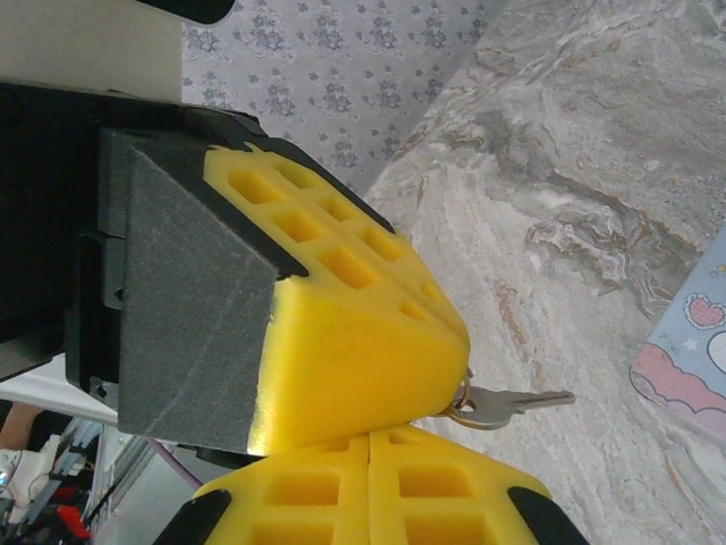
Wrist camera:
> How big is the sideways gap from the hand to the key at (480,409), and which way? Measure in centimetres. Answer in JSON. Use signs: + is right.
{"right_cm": 2.3}
